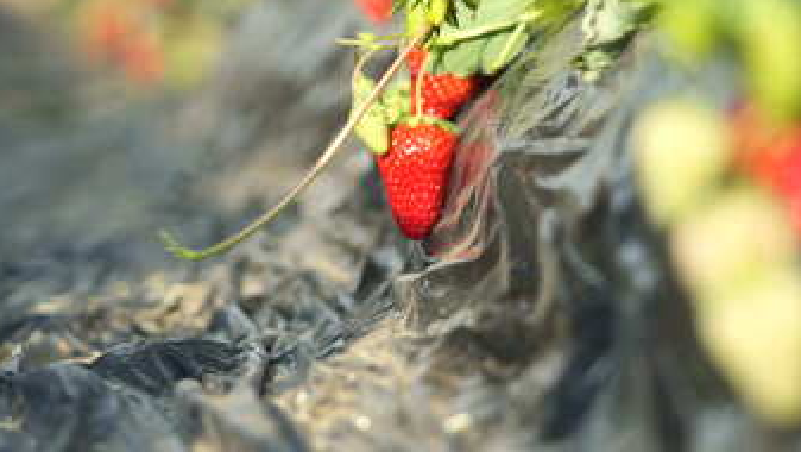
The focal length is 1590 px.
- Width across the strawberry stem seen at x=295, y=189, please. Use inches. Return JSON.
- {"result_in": 0.1}
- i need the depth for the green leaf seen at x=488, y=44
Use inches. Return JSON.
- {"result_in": 20.1}
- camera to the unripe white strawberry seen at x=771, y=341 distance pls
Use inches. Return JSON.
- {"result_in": 12.8}
